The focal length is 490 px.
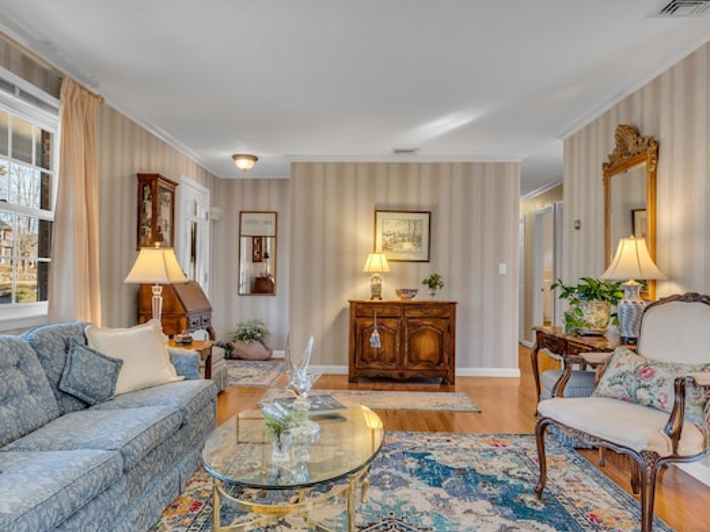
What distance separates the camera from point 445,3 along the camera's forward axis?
253cm

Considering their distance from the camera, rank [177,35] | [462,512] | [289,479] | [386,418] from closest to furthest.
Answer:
[289,479] < [462,512] < [177,35] < [386,418]

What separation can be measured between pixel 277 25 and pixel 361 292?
3352 mm

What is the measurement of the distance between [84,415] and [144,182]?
2646 mm

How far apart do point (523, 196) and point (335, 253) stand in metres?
3.92

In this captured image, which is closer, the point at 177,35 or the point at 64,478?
the point at 64,478

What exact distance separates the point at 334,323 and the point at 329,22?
3526mm

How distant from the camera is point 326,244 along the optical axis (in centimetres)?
563

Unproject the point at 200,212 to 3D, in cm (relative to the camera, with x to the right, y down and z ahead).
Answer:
(-193, -67, 603)

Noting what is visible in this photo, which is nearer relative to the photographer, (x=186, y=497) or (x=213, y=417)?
(x=186, y=497)

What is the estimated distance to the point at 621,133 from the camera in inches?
143

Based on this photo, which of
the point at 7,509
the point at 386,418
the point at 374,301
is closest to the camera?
the point at 7,509

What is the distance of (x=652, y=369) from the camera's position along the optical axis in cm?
242

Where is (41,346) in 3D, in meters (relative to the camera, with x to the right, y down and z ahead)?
(-1.59, 0.41, 2.43)

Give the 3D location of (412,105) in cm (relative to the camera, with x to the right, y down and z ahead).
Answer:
(46, -131, 401)

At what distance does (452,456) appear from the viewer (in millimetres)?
3018

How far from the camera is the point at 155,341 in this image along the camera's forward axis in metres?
2.92

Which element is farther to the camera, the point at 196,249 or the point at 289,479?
the point at 196,249

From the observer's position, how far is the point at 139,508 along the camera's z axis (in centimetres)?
198

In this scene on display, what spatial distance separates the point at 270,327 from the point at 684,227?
5.10 meters

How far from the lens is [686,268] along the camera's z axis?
2997 mm

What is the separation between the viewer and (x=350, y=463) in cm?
185

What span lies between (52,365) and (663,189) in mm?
3776
